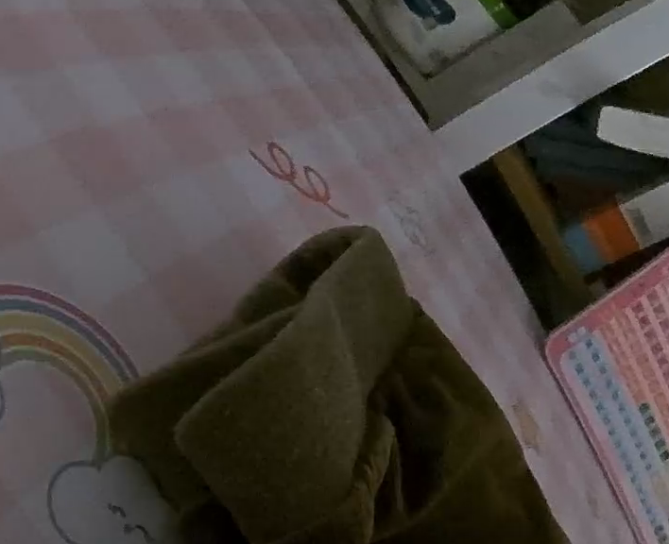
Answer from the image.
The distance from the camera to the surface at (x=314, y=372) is 14.3 cm.
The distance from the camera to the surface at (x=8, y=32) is 20.2 cm.
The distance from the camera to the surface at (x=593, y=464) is 49.9 cm.
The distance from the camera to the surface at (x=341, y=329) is 16.0 cm.
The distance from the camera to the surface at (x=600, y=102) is 50.7 cm.
